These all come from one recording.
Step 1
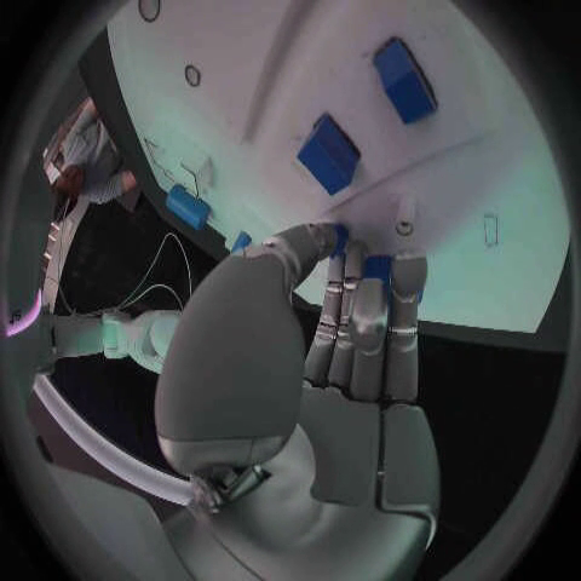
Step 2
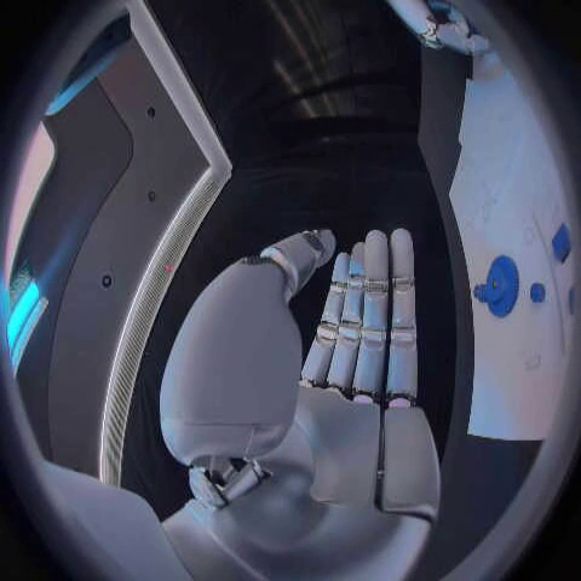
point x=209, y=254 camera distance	1.116 meters
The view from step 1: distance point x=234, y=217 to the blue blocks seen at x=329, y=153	0.170 meters
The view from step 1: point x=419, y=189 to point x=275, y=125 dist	0.079 meters
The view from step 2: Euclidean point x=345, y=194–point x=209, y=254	0.987 meters
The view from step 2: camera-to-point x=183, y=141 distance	1.122 meters
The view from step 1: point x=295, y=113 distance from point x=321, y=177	0.030 meters
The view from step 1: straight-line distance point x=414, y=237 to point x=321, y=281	0.155 meters
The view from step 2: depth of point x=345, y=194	0.873 meters
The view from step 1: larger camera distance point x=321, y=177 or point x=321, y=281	Point x=321, y=281
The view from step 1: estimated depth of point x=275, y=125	0.070 meters
